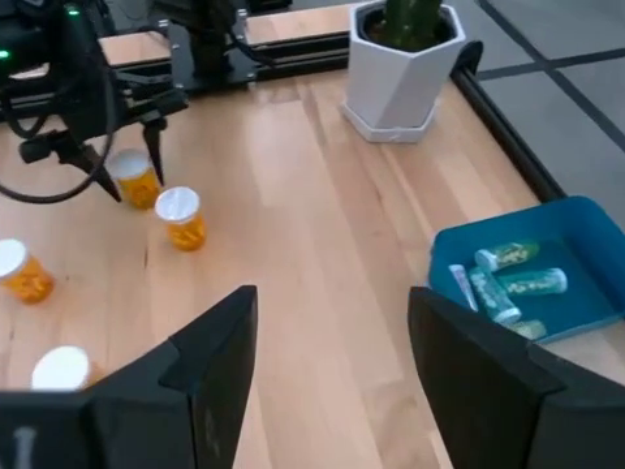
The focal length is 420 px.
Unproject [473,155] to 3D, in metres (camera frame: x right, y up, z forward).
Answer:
(0.217, 0.107, 0.584)

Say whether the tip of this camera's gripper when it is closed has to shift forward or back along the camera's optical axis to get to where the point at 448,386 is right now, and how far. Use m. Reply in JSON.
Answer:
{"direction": "back", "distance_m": 0.025}

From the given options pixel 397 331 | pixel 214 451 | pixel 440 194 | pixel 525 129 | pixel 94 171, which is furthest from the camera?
pixel 525 129

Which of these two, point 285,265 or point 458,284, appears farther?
point 285,265

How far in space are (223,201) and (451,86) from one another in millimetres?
405

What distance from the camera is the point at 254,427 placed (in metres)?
0.376

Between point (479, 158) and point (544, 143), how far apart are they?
1370mm

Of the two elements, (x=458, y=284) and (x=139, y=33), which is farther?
(x=139, y=33)

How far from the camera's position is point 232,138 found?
23.25 inches

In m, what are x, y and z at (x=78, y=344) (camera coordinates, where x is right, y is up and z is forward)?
(-0.236, -0.111, 0.414)

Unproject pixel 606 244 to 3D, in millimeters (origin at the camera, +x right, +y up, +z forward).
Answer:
(302, -10, 447)

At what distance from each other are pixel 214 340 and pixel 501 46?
2.469m

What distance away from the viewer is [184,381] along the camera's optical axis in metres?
0.061

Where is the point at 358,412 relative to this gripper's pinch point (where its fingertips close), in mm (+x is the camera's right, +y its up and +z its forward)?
(37, -144, 279)

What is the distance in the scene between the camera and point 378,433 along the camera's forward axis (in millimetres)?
379

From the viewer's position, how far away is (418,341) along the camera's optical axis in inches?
3.86

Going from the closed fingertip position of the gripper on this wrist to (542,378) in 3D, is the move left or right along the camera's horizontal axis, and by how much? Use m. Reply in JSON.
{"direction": "right", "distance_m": 0.029}

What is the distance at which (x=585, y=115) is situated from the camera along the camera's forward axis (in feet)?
6.058

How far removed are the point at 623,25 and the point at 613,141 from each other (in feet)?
3.206

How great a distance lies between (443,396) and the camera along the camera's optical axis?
0.286ft

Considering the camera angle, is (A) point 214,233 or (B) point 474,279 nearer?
(B) point 474,279

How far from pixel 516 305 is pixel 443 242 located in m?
0.105

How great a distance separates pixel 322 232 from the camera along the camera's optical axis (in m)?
0.504

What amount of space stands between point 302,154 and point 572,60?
210.5 cm

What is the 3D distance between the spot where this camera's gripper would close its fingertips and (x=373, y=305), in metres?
0.352

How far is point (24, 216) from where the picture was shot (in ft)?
1.661

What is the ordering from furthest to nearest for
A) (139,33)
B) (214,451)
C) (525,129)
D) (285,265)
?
1. (525,129)
2. (139,33)
3. (285,265)
4. (214,451)
